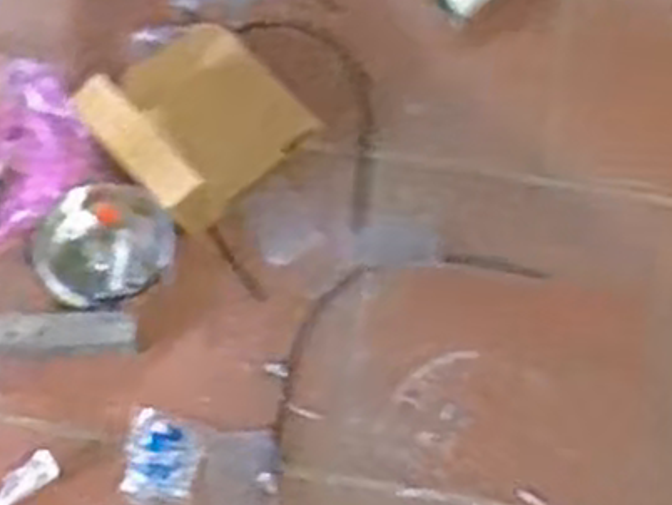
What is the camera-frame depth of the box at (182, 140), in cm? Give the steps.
Edges: (93, 75), (223, 216)
Actual size across the view ≈ 22.4 cm
Size in the image = √((223 - 93)² + (216 - 75)²) = 192 px
Focal length ≈ 1300 px
Depth = focal length · actual size / size in the image = 1300 · 22.4 / 192 = 151.7 cm
